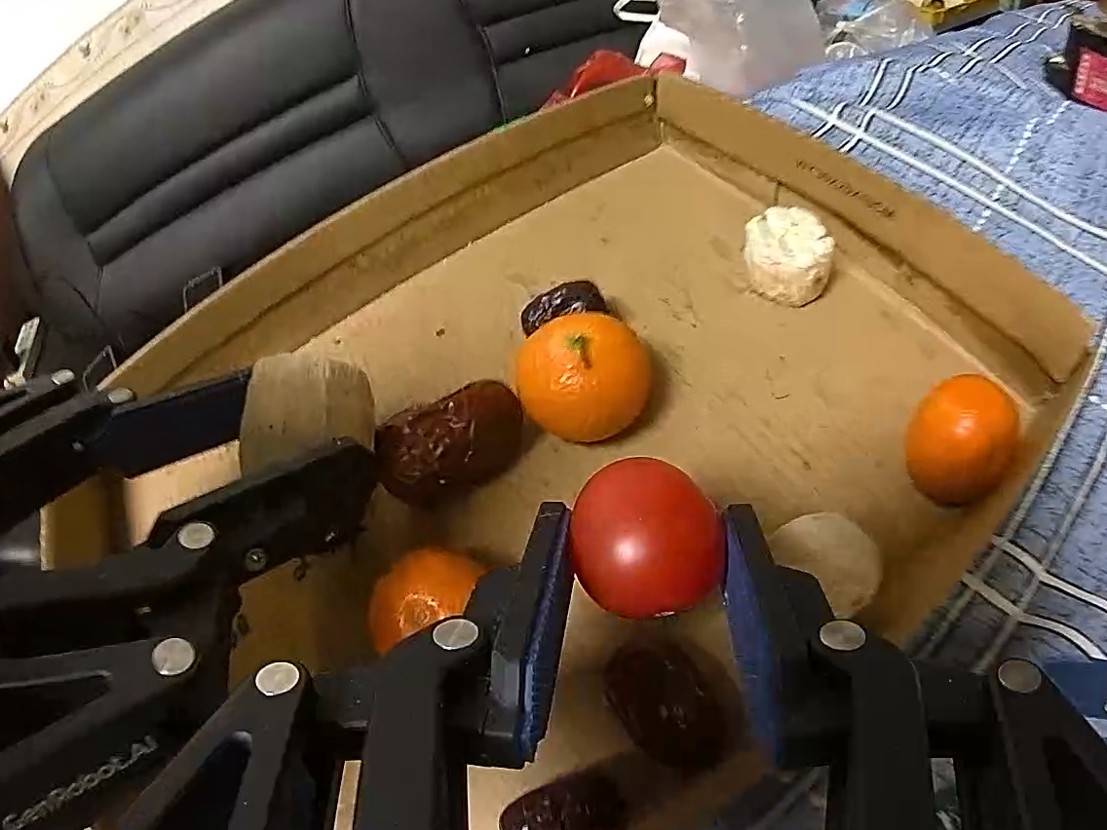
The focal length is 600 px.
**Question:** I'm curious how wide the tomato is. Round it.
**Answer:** 3 cm

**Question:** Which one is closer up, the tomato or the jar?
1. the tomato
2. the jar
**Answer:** 1

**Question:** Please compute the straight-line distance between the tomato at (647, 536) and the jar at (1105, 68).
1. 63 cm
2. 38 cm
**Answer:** 2

